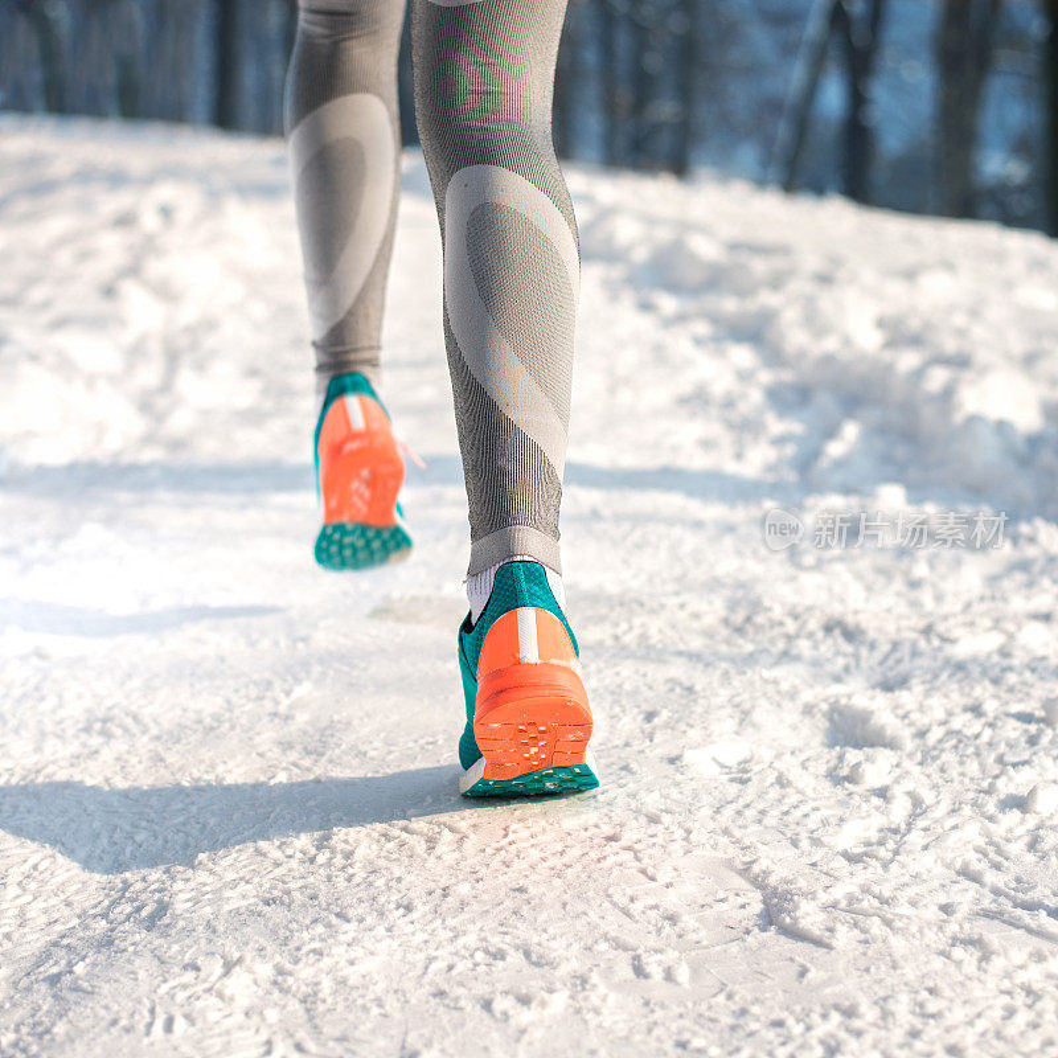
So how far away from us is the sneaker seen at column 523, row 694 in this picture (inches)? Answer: 49.8 inches.
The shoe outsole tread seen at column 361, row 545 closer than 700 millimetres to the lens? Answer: No.
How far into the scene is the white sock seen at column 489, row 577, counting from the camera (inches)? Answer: 52.9 inches.
